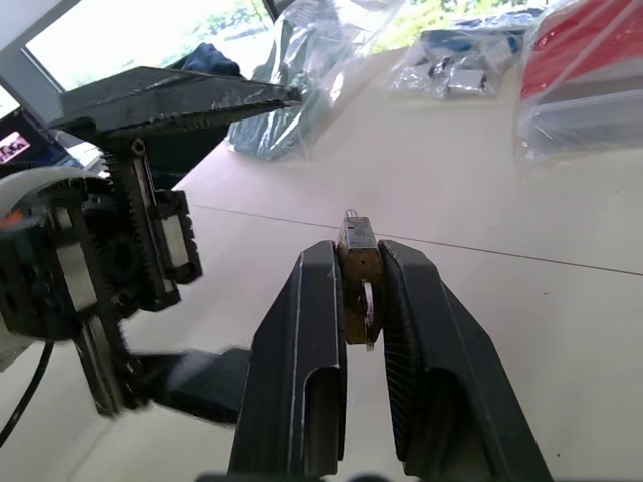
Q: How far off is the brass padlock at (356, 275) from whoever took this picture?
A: The distance between the lens and the brass padlock at (356, 275) is 3.4 in.
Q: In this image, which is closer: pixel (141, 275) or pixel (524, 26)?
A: Looking at pixel (141, 275) and pixel (524, 26), what sits nearer the lens is pixel (141, 275).
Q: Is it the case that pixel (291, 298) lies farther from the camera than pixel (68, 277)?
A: No.
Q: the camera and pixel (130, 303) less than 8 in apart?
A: Yes.
